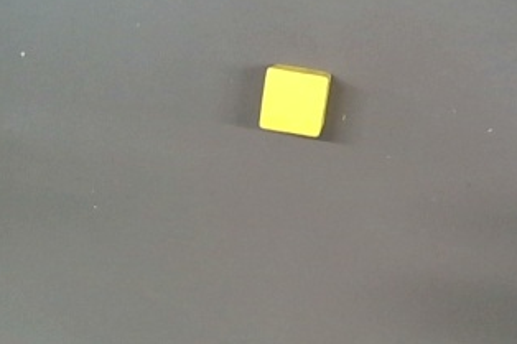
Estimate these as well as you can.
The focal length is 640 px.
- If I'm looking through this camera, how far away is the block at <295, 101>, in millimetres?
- 510 millimetres or so.
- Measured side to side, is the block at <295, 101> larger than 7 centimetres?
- No.
